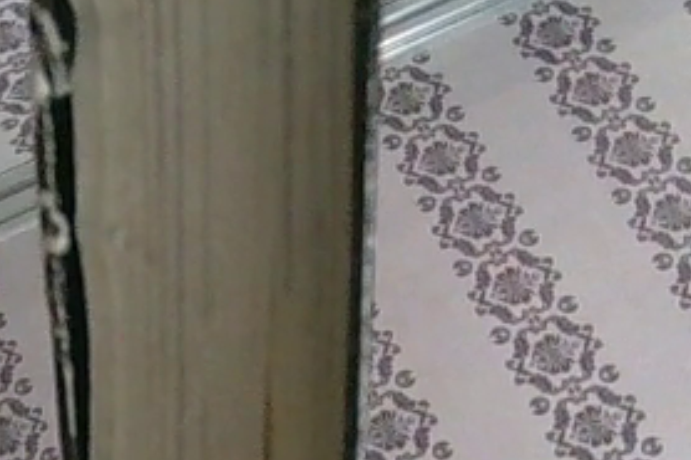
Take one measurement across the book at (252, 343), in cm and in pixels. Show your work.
Actual size ≈ 1.8 cm
Opposite edges: (55, 343), (361, 343)
Size in the image = 361 - 55 = 306 px
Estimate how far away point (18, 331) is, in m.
0.781
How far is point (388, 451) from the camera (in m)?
0.716
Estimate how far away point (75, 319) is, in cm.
5.6
